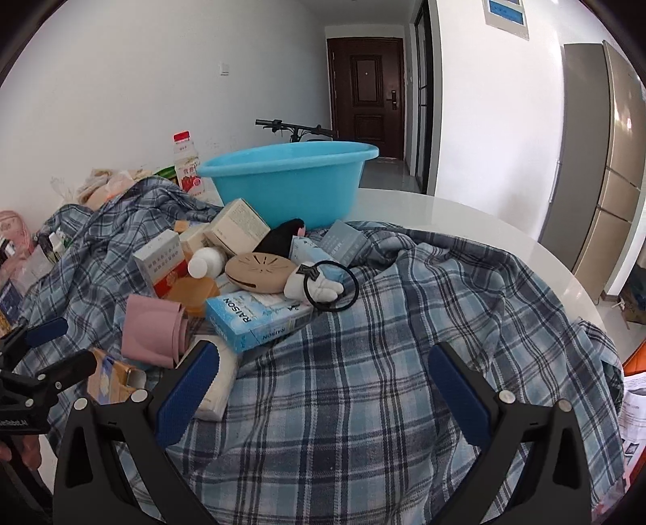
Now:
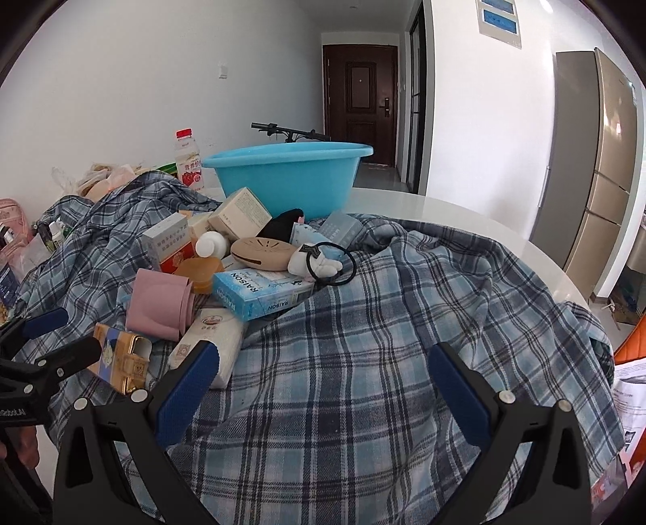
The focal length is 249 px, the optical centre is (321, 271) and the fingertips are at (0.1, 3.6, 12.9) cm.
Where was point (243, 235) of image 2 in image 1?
[239, 251]
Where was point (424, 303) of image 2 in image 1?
[431, 328]
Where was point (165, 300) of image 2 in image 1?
[157, 327]
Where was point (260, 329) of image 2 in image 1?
[255, 359]
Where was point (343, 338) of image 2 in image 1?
[343, 368]
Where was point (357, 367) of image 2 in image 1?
[355, 403]
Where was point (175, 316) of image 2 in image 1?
[168, 344]
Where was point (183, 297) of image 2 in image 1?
[175, 323]
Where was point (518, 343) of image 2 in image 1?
[528, 370]
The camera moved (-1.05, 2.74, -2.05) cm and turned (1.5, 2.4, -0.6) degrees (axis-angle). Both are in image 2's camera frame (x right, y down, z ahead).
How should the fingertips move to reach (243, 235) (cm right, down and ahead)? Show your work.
In image 1: (239, 251)
Lens distortion: small
Corrected for the turn = (239, 251) rotated by (-1.5, -2.4, 0.6) degrees = (228, 256)
Shift in y = 256 - 235 = 21 px
Pixels from centre = 256 - 271 = -15 px
Depth = (focal length · move down - pixels from centre · move ahead) / shift = (249 · 2.74 - (-15) · (-2.05)) / 21 = (682.26 - 30.75) / 21 = 651.51 / 21 = 31.0 cm
Right of the camera ≈ -10.1 cm
Down from the camera ≈ -4.6 cm
Offset = (right, down, depth) - fingertips = (-10.1, -4.6, 31.0) - (0.1, 3.6, 12.9) = (-10.2, -8.2, 18.1) cm
Between the fingers? no
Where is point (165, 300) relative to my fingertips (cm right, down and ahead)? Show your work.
In image 1: (157, 327)
Lens distortion: too large to triangulate
Estimated depth ≈ 19.3 cm
Right of the camera ≈ -14.2 cm
Down from the camera ≈ 2.6 cm
Offset = (right, down, depth) - fingertips = (-14.2, 2.6, 19.3) - (0.1, 3.6, 12.9) = (-14.3, -1.0, 6.4) cm
Between the fingers? no
